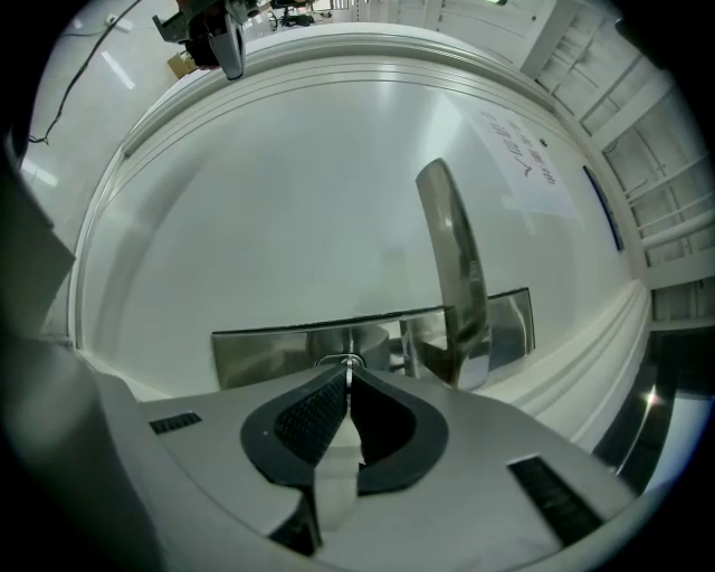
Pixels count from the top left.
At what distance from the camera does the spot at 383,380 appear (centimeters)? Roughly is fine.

8 cm.

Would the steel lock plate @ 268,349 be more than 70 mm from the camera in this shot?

Yes.

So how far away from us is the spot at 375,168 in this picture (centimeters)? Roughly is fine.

17 cm.

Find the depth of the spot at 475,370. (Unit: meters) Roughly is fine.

0.07 m.

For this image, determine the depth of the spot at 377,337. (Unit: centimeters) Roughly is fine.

13 cm.

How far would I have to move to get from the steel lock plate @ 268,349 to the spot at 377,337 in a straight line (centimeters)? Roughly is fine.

9 cm.

